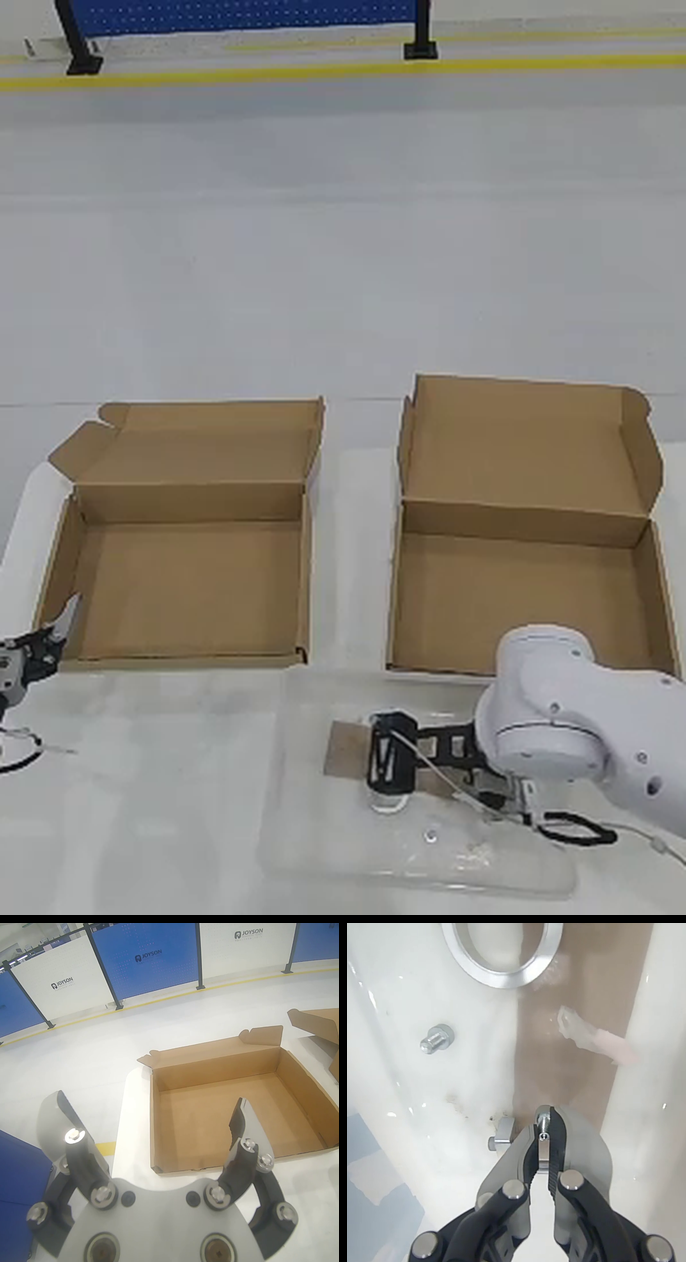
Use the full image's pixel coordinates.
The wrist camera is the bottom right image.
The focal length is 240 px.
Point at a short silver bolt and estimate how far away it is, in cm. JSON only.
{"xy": [437, 1038], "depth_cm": 12.5}
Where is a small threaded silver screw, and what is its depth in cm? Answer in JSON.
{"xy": [542, 1118], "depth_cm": 12.4}
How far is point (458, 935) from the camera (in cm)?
9.6
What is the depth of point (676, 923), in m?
0.100
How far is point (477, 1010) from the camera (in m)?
0.126
